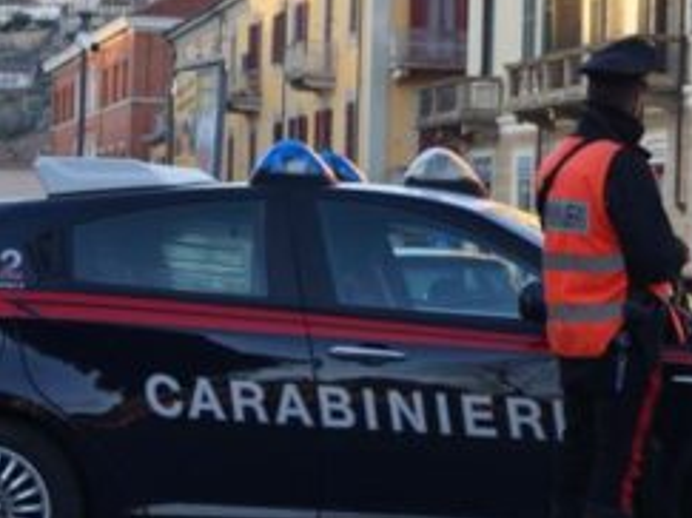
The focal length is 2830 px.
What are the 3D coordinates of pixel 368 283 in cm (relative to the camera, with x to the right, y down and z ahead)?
(8, 8, 982)

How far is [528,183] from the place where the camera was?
5378 centimetres

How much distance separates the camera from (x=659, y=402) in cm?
942

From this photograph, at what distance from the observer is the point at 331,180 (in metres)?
10.1

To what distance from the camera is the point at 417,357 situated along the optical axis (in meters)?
9.63

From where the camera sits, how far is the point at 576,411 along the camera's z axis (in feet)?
29.9

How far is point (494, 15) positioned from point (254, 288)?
47.1m

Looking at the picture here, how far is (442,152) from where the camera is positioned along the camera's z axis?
11.6m

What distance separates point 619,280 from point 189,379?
64.6 inches

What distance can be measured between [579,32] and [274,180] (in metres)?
40.9

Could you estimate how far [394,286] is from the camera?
32.2ft

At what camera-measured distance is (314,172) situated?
10.0 metres

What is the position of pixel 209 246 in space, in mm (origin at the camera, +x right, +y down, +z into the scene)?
(-472, -45, 9951)

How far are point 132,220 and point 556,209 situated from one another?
1.72 meters

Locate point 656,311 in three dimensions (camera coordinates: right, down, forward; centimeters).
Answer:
(99, 17, 906)

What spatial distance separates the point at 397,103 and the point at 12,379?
5558 centimetres

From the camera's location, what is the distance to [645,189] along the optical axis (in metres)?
8.99

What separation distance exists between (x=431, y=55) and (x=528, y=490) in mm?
55399
